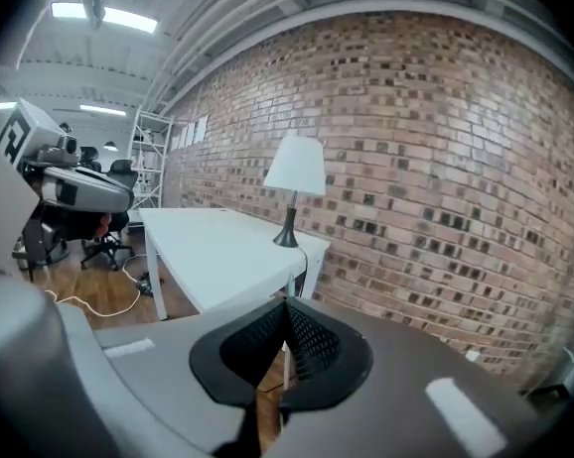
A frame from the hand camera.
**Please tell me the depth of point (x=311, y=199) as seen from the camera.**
75 cm

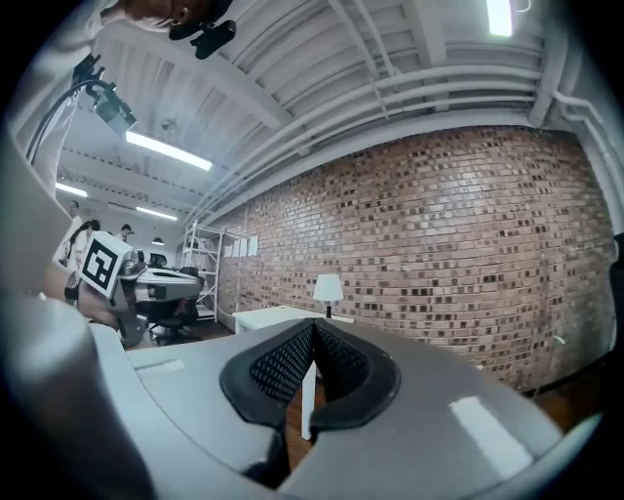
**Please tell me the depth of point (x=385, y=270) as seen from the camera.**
108 cm

